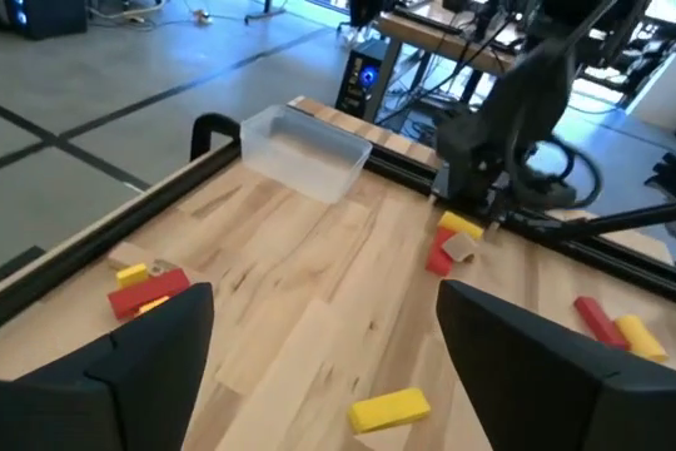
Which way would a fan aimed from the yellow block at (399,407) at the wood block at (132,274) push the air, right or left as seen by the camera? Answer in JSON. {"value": "left"}
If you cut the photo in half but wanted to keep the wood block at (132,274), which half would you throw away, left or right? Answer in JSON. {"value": "right"}
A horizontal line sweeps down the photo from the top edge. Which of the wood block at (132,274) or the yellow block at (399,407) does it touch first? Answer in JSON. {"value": "the wood block"}
